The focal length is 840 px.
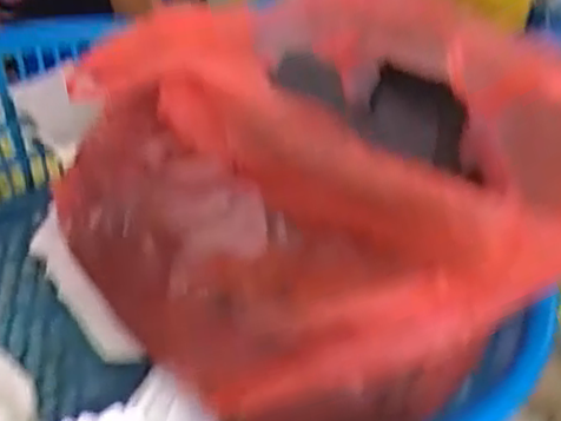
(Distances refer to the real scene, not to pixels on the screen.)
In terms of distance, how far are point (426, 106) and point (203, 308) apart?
0.244 meters

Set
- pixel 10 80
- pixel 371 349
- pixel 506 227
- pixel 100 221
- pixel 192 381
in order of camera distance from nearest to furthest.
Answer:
1. pixel 506 227
2. pixel 371 349
3. pixel 192 381
4. pixel 100 221
5. pixel 10 80

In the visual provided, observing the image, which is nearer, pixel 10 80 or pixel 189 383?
pixel 189 383

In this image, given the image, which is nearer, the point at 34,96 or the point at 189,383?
the point at 189,383

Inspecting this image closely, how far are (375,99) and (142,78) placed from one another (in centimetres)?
19.6

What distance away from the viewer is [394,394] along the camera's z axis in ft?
1.763

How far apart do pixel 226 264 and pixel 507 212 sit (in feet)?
0.669

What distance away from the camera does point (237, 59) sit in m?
0.637

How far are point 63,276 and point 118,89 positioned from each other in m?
0.193

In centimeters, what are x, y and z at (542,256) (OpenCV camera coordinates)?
(14.4, 2.5, 45.2)

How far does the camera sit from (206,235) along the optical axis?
1.890ft

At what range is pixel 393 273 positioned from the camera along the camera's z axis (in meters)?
0.483

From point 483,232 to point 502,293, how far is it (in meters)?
0.046

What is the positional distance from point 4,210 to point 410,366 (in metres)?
0.418

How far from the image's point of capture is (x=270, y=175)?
54.4cm

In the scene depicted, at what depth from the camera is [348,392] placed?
526 mm

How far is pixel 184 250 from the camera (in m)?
0.584

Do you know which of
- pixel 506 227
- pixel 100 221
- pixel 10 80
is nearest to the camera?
pixel 506 227

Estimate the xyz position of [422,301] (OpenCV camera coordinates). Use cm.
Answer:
(8.3, 5.3, 48.9)

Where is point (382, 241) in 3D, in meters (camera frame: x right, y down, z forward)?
(0.059, 0.018, 0.486)

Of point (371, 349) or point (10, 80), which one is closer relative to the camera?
point (371, 349)

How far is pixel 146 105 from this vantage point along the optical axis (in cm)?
62.3

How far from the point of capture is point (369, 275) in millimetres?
489
